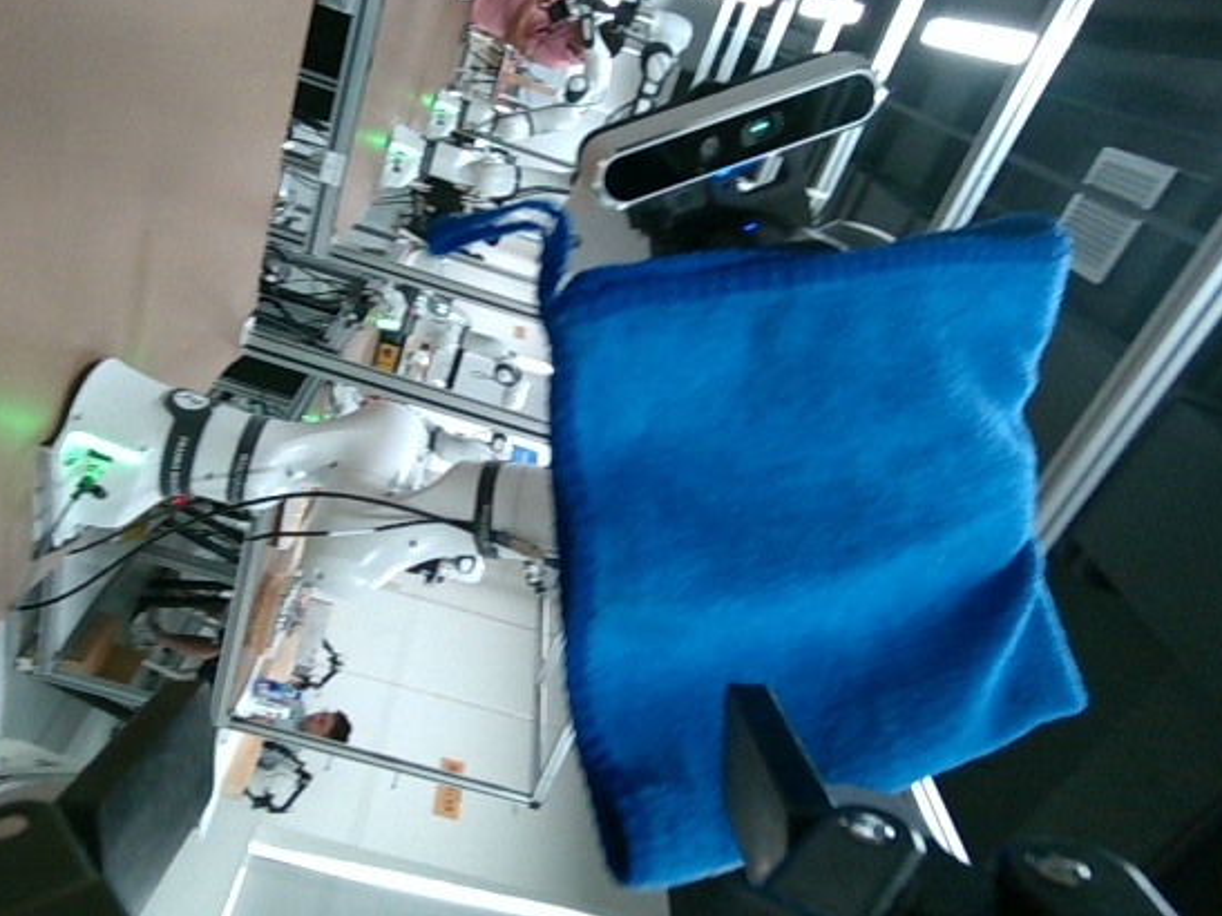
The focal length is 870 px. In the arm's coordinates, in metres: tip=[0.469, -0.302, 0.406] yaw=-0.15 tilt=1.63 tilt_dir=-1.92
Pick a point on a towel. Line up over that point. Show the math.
Towel: pixel (807, 532)
Where the gripper would land: left of the picture
Error right in the picture ≈ 0.042 m
Error up in the picture ≈ -0.045 m
Picture right, in the arm's axes = (cos(yaw), sin(yaw)) = (cos(-0.15), sin(-0.15)) = (0.989, -0.149)
Picture up, in the arm's axes = (-sin(yaw), cos(yaw)) = (0.149, 0.989)
Move = error right · picture right + error up · picture up = 0.042 · (0.989, -0.149) + (-0.045) · (0.149, 0.989) = (0.035, -0.051) m
New position = tip + move = (0.469, -0.302) + (0.035, -0.051) = (0.504, -0.353) m
Distance to move = √(0.035² + (-0.051)²) = 0.062 m
Lined up already (within 0.02 m)? 0.062 ≥ 0.02, so no
